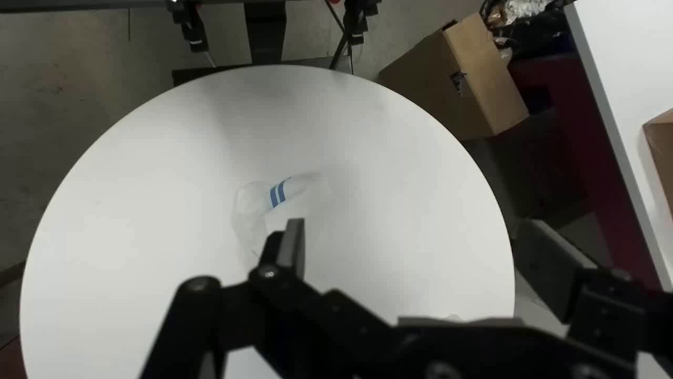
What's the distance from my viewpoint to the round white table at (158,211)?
0.670 m
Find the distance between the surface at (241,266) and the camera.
0.693 m
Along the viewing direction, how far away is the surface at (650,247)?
0.829 m
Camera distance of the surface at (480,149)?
1.477 m
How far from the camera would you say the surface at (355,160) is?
0.714 m
